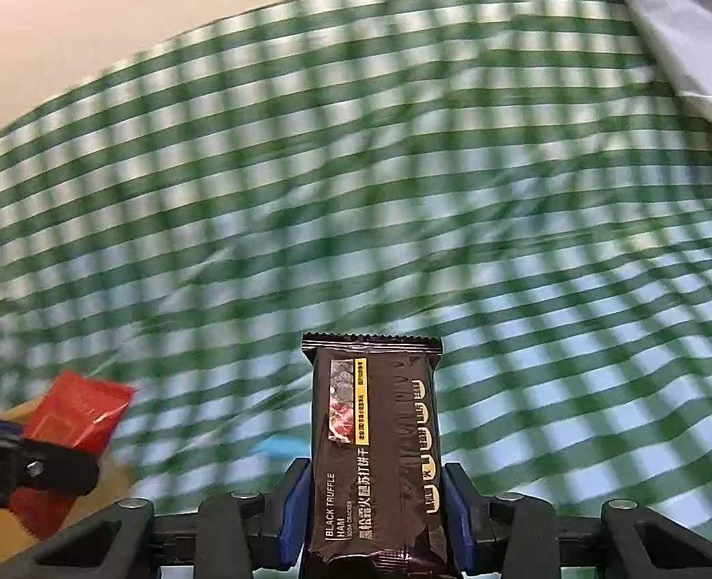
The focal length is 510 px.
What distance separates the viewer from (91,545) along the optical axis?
0.072 metres

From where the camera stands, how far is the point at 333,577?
103mm

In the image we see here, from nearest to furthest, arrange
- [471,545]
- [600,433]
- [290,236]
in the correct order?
1. [471,545]
2. [600,433]
3. [290,236]

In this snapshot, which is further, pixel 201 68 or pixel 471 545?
pixel 201 68

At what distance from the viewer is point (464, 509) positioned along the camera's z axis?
9.7 centimetres

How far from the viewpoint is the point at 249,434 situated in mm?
508

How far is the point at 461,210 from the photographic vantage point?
0.648 m

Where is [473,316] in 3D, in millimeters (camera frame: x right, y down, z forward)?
(137, 31, 590)

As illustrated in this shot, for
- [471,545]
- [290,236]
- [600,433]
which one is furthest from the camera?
[290,236]

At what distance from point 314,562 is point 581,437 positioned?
35.0 centimetres

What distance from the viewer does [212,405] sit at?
1.858 ft

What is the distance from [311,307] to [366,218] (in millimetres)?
131

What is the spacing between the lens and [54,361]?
0.693 metres

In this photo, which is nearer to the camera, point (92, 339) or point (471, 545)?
point (471, 545)

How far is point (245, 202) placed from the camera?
668 millimetres

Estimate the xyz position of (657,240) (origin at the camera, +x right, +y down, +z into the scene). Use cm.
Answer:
(41.8, -8.0, 62.6)

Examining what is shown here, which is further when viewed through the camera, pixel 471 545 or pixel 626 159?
pixel 626 159

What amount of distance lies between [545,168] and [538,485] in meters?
0.450

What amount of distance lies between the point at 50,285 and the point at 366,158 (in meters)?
0.501

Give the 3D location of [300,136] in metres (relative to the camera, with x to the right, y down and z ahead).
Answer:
(-0.074, -0.204, 0.660)

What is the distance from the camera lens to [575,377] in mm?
455

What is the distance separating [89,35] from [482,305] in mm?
764

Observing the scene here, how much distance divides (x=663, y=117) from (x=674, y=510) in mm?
621
